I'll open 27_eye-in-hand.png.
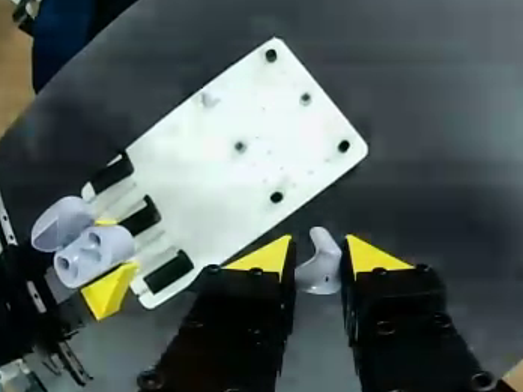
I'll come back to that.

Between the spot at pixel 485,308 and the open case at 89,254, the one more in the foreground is the open case at 89,254.
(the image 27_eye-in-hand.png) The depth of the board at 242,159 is 315 mm.
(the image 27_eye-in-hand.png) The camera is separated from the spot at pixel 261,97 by 314 mm.
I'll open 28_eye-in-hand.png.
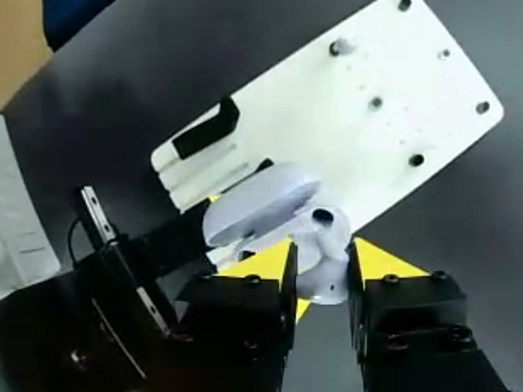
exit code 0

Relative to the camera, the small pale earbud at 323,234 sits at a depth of 120 mm.
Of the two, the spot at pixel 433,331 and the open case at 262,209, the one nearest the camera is the spot at pixel 433,331.
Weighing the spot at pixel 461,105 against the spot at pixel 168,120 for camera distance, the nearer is the spot at pixel 461,105.
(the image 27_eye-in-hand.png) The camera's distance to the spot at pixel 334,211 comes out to 304 mm.
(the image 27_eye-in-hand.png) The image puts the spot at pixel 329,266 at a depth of 113 mm.
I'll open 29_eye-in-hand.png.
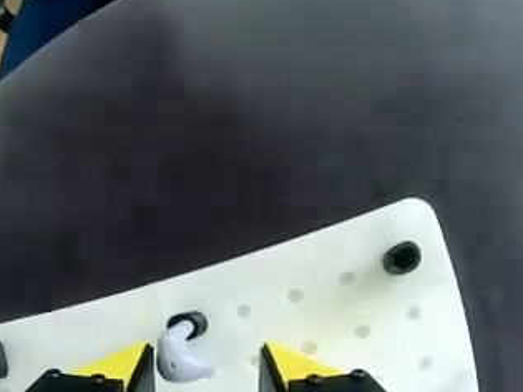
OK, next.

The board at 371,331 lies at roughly 115 mm from the camera.
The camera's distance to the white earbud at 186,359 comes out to 93 mm.
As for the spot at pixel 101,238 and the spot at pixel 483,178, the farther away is the spot at pixel 101,238.
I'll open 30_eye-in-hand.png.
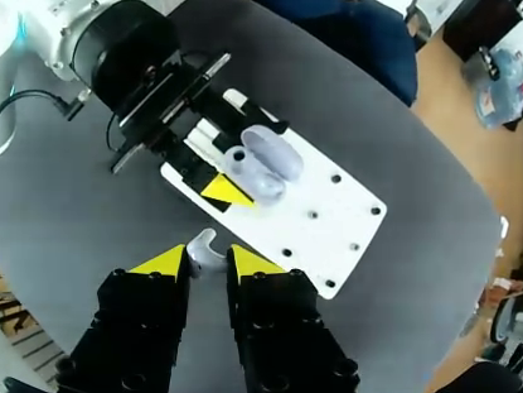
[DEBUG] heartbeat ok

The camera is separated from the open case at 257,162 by 178 mm.
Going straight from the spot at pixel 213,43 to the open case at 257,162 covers 303 mm.
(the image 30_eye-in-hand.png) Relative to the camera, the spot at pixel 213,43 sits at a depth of 374 mm.
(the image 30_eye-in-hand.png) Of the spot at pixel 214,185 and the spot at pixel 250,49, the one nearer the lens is the spot at pixel 214,185.
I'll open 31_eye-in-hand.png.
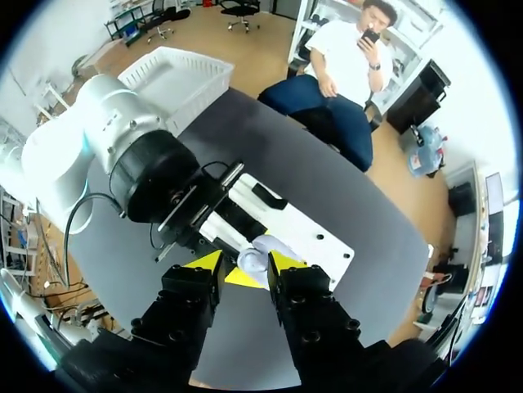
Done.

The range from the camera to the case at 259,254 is 143 mm.
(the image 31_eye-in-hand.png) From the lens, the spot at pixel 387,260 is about 315 mm away.
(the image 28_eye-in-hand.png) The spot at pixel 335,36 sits 290 mm from the camera.
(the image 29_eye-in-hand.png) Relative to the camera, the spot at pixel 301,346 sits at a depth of 118 mm.
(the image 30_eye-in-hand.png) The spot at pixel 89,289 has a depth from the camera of 312 mm.
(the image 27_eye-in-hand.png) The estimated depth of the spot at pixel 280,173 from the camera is 308 mm.
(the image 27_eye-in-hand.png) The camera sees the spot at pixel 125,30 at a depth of 356 mm.
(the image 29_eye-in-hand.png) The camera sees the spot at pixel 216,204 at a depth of 143 mm.
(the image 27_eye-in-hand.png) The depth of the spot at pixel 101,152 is 355 mm.
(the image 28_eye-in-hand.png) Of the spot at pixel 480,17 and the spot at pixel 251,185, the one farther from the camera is the spot at pixel 480,17.
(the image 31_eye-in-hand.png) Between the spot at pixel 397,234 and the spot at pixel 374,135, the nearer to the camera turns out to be the spot at pixel 397,234.
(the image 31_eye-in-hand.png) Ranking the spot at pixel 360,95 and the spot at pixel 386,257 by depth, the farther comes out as the spot at pixel 360,95.
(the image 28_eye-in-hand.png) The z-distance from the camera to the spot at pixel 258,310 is 86 mm.
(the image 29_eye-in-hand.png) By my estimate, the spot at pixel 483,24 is 141 mm from the camera.
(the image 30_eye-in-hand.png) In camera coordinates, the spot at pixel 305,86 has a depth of 387 mm.
